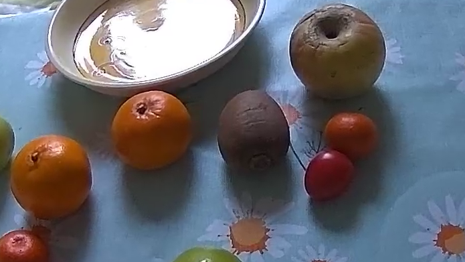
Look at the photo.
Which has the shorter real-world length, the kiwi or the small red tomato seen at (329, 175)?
small red tomato

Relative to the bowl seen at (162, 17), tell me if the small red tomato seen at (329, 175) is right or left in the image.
right

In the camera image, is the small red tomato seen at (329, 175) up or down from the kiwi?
down

